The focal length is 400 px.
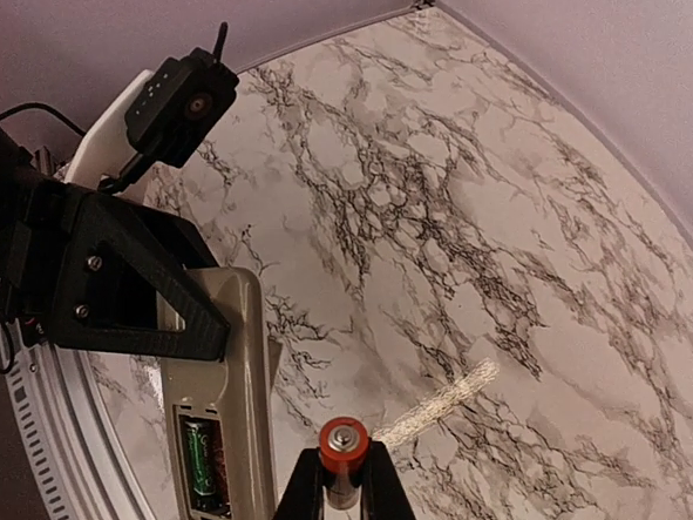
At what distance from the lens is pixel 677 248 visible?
16.45 inches

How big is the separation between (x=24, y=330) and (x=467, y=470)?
0.49 metres

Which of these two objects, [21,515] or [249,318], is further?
[21,515]

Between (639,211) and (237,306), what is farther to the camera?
(639,211)

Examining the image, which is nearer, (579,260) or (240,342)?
(240,342)

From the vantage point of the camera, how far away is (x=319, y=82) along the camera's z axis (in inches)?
20.63

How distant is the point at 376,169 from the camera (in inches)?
18.03

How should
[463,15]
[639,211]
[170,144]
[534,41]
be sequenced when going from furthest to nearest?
1. [463,15]
2. [534,41]
3. [639,211]
4. [170,144]

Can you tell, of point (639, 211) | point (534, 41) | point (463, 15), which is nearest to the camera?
point (639, 211)

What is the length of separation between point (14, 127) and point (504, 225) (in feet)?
2.23

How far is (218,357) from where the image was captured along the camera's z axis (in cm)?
13.6

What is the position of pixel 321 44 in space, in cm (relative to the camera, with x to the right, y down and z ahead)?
(-3.6, -33.4, 56.5)

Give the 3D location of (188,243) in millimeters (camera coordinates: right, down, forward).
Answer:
(-73, -8, 177)

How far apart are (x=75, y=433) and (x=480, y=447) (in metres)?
0.40

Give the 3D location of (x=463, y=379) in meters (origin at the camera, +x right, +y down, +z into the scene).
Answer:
(0.110, 0.112, 0.358)

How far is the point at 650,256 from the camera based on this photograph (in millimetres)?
412

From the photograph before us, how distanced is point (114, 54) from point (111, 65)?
17mm

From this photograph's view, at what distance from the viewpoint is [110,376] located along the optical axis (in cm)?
35.3

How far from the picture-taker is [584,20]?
0.44 m

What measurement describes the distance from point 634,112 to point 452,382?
45.4 centimetres

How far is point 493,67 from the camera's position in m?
0.55

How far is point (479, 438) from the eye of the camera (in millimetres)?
333

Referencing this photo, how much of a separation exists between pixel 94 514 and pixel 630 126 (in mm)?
813
